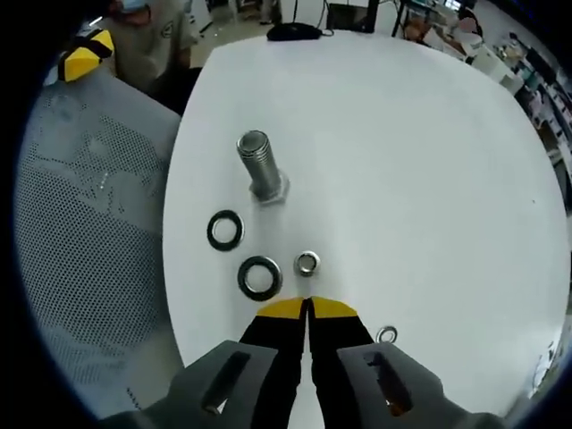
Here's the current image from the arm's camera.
Distance between the dark flat washer located at (225, 230) and the small bright washer located at (307, 264) please
(in cm)
Around 7.8 centimeters.
Please give distance of the surface at (366, 92) from the threaded stud located at (259, 170). (in cm)
Around 20.7 centimeters.
Taking the threaded stud located at (259, 170) as the reference, how far behind it is the dark flat washer located at (225, 230) in depth? (in cm)
Around 4.4 centimeters.
